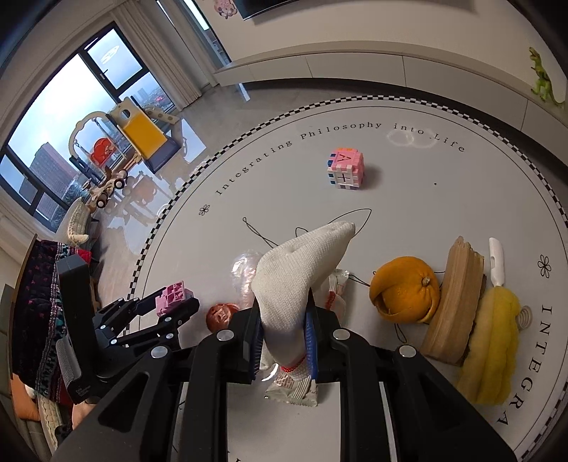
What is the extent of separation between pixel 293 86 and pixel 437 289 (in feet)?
6.510

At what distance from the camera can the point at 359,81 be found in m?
1.239

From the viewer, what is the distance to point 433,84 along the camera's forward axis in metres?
0.646

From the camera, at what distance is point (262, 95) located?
1652 mm

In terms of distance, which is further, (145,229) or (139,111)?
(139,111)

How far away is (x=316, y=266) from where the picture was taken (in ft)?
0.381

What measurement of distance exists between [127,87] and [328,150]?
3561 millimetres

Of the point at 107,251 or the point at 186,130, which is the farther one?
the point at 186,130

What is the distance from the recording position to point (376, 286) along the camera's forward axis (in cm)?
16.3

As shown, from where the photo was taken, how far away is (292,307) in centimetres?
10.3

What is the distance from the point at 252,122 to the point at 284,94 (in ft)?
1.434

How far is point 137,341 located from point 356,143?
386mm

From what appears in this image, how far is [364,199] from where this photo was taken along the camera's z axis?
25.5 centimetres

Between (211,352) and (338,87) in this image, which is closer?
(211,352)

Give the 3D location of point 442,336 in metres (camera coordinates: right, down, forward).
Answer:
(0.114, 0.069, 0.114)

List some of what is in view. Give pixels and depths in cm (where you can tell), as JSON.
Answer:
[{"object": "curled orange peel", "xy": [405, 291], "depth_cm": 14.2}, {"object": "white knitted sock", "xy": [298, 277], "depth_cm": 11.0}, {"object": "fluffy yellow duster", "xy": [493, 341]}, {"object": "studded pink-and-white letter cube", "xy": [346, 168], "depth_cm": 24.1}, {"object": "crinkled snack wrapper", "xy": [295, 387], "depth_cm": 15.8}]

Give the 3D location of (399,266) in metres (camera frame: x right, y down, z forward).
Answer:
(0.092, 0.021, 0.157)

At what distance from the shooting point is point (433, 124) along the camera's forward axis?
27.5cm
